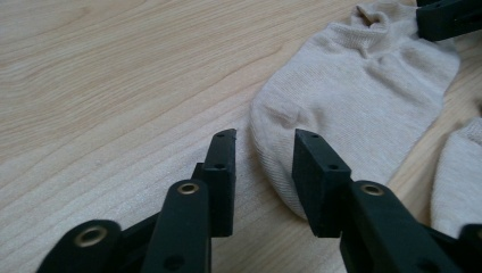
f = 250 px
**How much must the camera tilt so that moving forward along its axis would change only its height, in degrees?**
30

